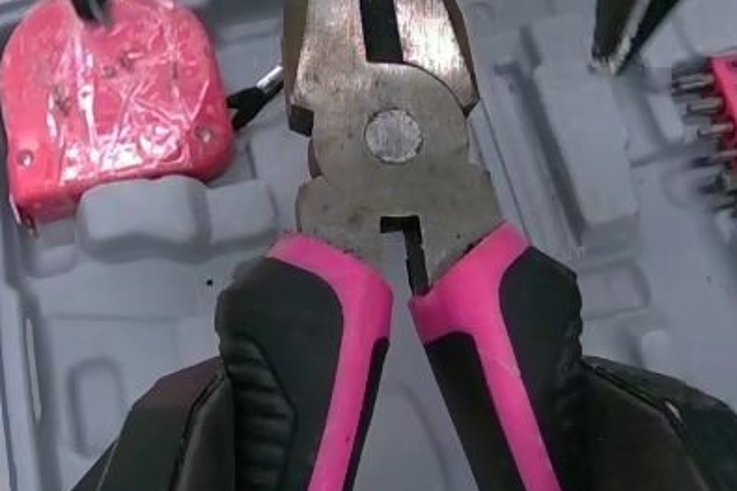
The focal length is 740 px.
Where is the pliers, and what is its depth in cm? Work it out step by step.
Location: (381, 139)
Opposite edges: (216, 310), (578, 303)
Size in the image = sqrt((578 - 216)**2 + (310 - 303)**2) = 362 px
Physical size ~ 4.3 cm
Distance from the camera = focal length * physical size / size in the image = 740 * 4.3 / 362 = 8.8 cm
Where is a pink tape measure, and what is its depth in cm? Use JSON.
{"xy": [111, 90], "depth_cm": 18.7}
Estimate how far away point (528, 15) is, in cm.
21.5
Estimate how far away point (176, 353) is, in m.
0.18
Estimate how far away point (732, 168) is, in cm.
19.5
